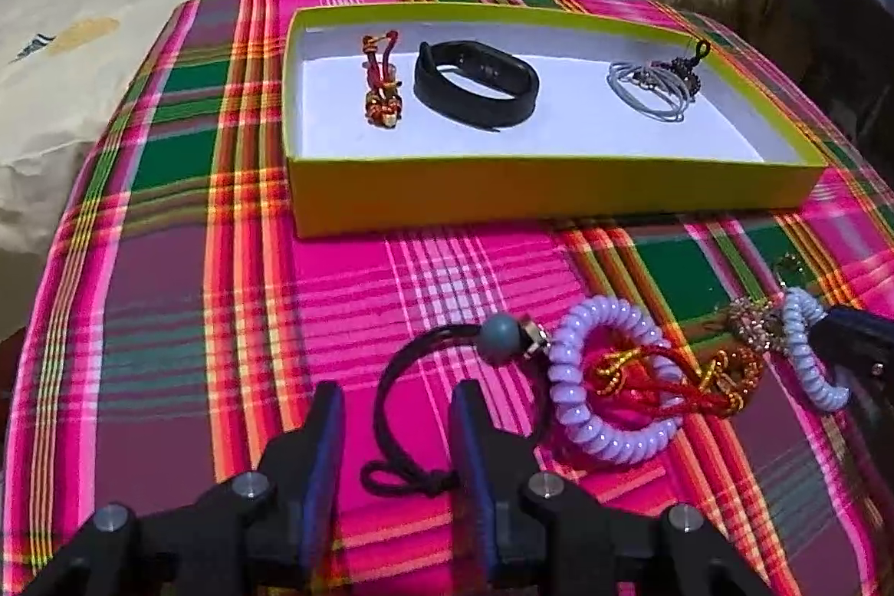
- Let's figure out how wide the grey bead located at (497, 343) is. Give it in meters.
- Roughly 0.014 m
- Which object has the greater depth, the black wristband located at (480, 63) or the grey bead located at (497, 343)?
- The black wristband
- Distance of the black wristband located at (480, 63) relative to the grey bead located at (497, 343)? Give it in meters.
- Roughly 0.164 m
